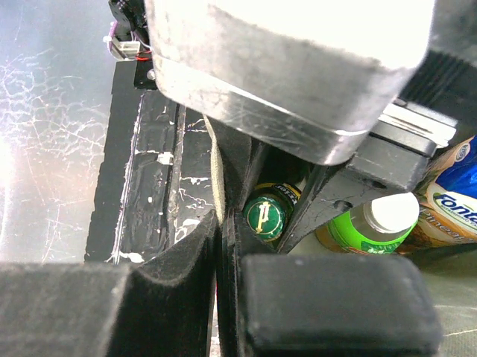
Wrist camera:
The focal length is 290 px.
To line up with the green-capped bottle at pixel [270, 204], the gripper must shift right.
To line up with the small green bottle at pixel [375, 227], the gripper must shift right.
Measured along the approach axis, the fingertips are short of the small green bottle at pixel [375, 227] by 1.7 cm.
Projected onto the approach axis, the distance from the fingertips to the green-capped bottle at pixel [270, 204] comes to 1.8 cm.
